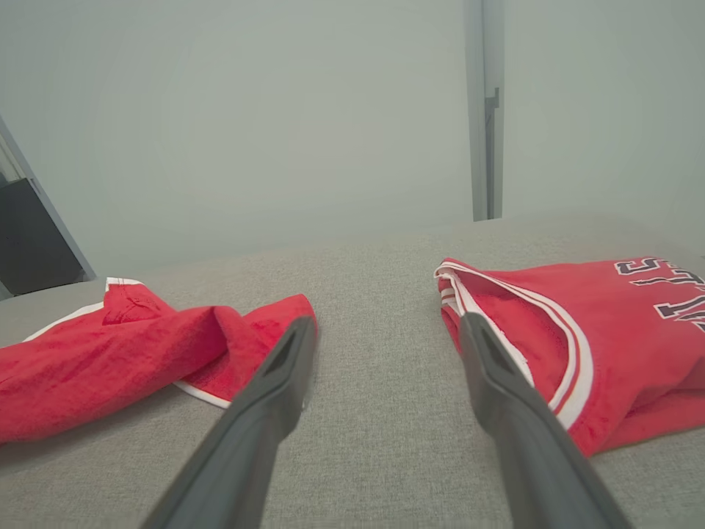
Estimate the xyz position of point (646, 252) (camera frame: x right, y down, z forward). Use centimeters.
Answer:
(30.8, -1.4, 35.2)

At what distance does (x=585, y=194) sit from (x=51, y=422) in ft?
3.04

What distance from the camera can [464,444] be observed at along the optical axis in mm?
205

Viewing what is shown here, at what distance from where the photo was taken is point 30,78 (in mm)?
767

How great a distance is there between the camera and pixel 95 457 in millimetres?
251

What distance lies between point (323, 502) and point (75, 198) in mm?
968

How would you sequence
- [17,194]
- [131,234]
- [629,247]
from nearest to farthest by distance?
[629,247] < [131,234] < [17,194]

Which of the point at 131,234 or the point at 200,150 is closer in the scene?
the point at 200,150

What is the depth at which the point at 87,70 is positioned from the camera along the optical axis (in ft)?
2.46

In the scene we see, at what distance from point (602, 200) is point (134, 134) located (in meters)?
1.01

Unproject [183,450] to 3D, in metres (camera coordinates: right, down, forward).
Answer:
(-0.113, 0.125, 0.242)

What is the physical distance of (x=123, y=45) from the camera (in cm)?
72.6

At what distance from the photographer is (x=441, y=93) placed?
711 mm

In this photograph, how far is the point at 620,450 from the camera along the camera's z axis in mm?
184

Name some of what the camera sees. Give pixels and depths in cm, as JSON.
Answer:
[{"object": "garment", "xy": [75, 366], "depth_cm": 26.5}]

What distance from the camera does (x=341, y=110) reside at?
74.2cm

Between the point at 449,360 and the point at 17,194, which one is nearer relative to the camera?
the point at 449,360

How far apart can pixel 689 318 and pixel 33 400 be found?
444 mm
